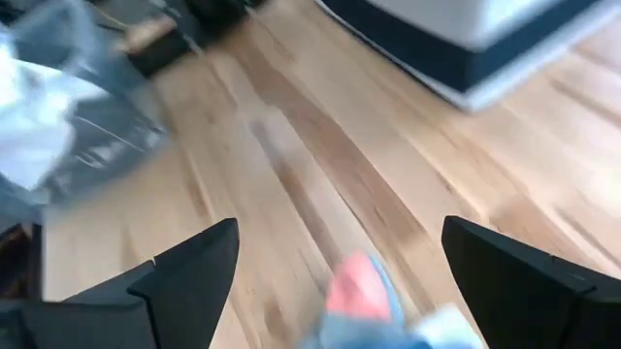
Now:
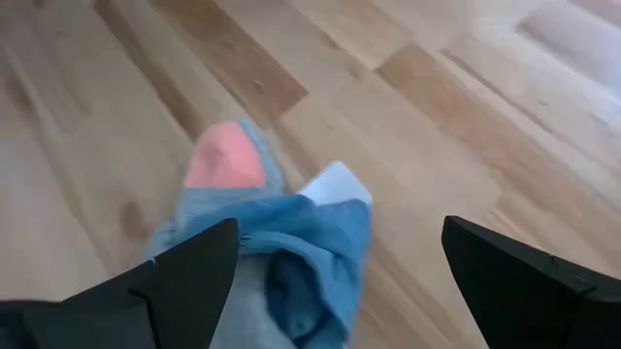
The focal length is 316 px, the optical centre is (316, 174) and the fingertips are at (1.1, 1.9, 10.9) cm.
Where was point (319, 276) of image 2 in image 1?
out of view
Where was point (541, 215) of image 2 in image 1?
out of view
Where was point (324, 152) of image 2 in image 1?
[436, 285]
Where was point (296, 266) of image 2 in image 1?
out of view
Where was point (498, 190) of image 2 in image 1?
out of view
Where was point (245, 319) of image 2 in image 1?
out of view
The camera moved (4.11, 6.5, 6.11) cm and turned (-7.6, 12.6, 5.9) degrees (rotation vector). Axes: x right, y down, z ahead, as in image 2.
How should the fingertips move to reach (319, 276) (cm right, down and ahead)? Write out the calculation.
In image 1: out of view, so can't triangulate
Depth by eye ≈ 14.4 cm
Right of the camera = (x - centre x) · depth / focal length = (319 - 316) · 14.4 / 316 = 0.1 cm
Down from the camera = (y - centre y) · depth / focal length = (276 - 174) · 14.4 / 316 = 4.6 cm
From the fingertips = (right, down, depth) - fingertips = (0.1, 4.6, 14.4) - (1.1, 1.9, 10.9) = (-1.0, 2.7, 3.5) cm
Would the fingertips close on that exact spot? no
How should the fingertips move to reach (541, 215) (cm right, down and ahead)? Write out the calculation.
In image 1: out of view, so can't triangulate
Depth by eye ≈ 18.7 cm
Right of the camera ≈ 13.5 cm
Down from the camera ≈ 2.5 cm
From the fingertips = (right, down, depth) - fingertips = (13.5, 2.5, 18.7) - (1.1, 1.9, 10.9) = (12.4, 0.6, 7.8) cm
Would the fingertips close on that exact spot? no
